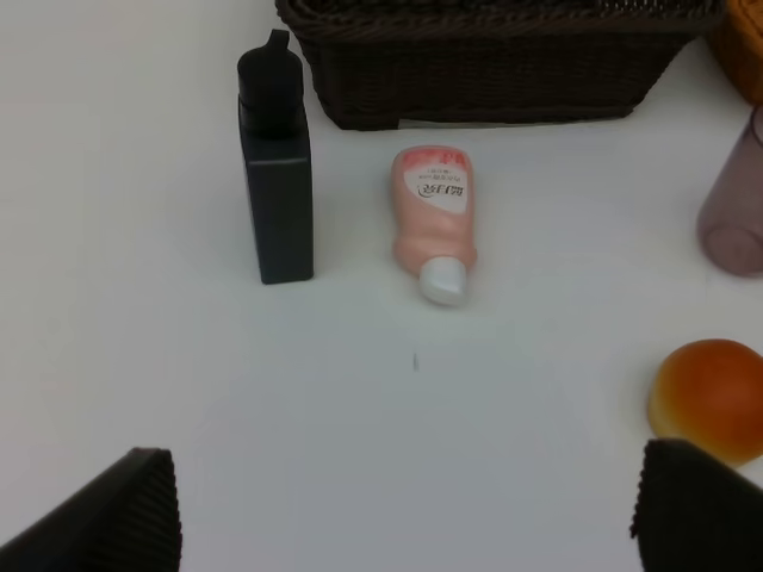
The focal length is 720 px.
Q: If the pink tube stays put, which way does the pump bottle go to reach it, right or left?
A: Right
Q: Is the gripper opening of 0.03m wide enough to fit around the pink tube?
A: No
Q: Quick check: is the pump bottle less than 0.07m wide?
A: Yes
